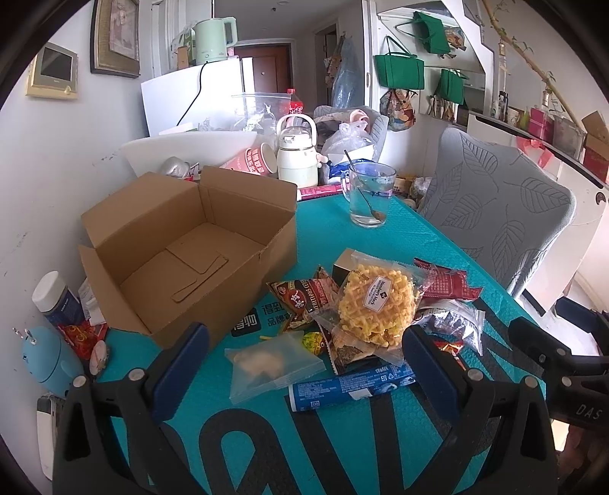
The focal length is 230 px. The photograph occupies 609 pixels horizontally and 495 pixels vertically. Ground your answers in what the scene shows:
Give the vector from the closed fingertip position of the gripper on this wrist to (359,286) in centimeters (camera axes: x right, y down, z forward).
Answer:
(6.0, -0.4, 11.1)

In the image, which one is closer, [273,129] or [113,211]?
[113,211]

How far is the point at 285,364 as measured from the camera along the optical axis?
0.208 m

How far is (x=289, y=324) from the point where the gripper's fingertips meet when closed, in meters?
0.127

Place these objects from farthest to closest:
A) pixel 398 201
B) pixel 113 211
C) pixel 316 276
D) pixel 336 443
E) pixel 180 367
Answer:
pixel 398 201
pixel 113 211
pixel 316 276
pixel 336 443
pixel 180 367

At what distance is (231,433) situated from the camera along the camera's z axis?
6.81 inches

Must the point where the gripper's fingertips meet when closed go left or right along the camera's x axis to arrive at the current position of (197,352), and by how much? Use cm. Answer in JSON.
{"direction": "left", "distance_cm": 4.6}

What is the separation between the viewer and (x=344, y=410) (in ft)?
0.626

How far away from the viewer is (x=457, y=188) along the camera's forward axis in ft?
1.696

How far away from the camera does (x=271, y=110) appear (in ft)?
1.906

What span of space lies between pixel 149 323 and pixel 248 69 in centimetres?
104.1

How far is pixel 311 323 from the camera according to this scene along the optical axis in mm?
249

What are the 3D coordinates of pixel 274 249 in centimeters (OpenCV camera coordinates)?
(-3.5, -1.0, 28.3)

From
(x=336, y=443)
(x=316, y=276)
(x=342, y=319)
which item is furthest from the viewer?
(x=316, y=276)

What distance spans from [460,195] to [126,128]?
4.006 ft

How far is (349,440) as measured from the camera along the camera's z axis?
16.6cm

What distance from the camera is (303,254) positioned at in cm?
37.5

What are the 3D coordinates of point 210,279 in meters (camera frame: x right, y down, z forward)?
(-0.139, 0.033, 0.331)

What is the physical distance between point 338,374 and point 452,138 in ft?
2.157

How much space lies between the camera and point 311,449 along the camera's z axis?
16.1 cm

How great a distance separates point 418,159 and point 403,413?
96.23 inches

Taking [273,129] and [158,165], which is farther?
[273,129]

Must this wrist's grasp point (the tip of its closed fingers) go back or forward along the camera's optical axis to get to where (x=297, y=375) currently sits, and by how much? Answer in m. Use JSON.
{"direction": "forward", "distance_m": 0.070}

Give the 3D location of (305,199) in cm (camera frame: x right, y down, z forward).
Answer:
(0.5, -13.0, 51.9)

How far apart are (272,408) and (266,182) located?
29.2 centimetres

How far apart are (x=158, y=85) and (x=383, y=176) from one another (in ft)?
3.258

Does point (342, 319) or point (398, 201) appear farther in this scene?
point (398, 201)
